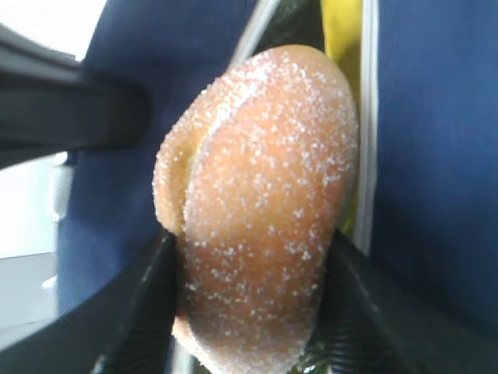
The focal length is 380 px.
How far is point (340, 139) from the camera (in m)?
0.100
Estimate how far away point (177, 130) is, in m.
0.107
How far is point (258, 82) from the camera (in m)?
0.101
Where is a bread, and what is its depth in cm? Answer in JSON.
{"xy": [257, 202], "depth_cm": 9.3}
